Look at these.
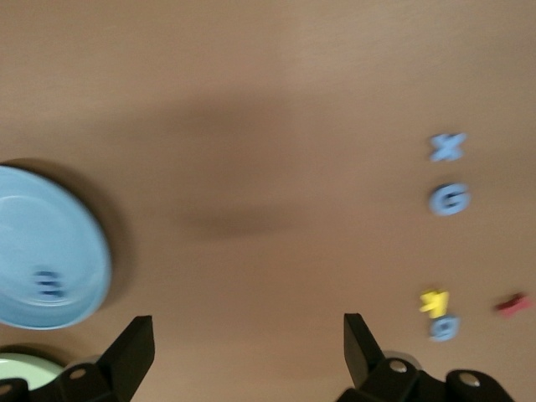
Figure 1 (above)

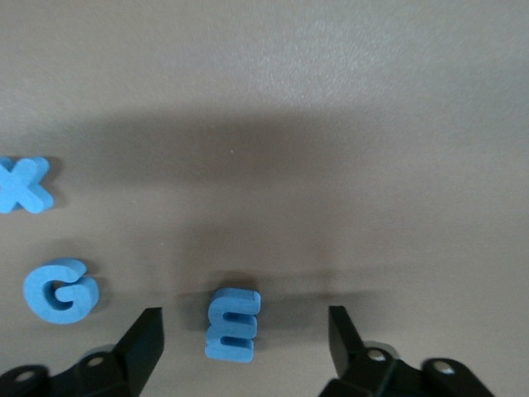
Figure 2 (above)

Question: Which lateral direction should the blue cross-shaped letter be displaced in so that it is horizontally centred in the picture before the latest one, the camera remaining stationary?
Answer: left

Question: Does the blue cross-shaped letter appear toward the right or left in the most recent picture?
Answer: left

